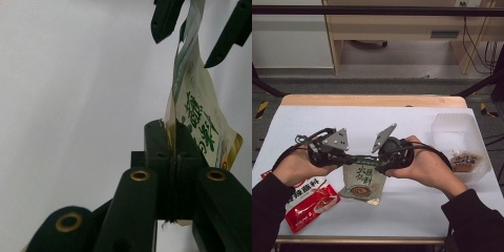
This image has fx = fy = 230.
Camera distance of the packet at x=203, y=121, in cm? Reply in plain English. Depth: 14cm.
Camera distance of the spot at pixel x=52, y=34, in cm? Reply in plain English. Depth: 34cm.
Camera distance of the spot at pixel x=74, y=161, in cm? Reply in plain English. Depth: 26cm.
Camera distance of the spot at pixel x=162, y=151, in cm? Reply in plain English. Depth: 9cm.
Camera distance of the spot at pixel x=74, y=156, in cm? Reply in plain English. Depth: 27cm.
